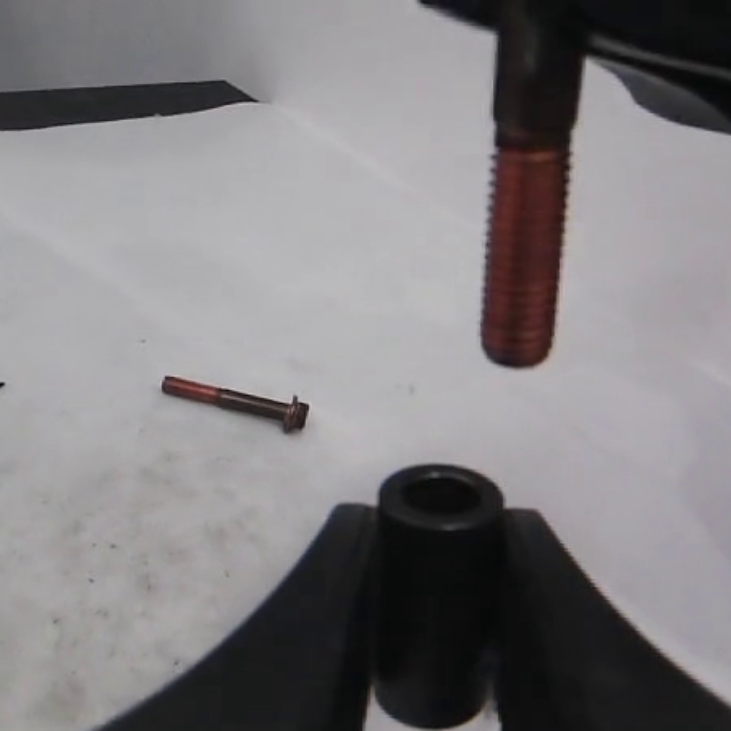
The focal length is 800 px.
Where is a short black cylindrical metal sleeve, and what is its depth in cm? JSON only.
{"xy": [437, 592], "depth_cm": 10.5}
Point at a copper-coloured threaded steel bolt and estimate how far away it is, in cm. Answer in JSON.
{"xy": [526, 245], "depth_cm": 9.0}
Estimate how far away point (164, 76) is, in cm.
86.2
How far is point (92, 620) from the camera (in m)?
0.292
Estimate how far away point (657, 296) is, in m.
0.707
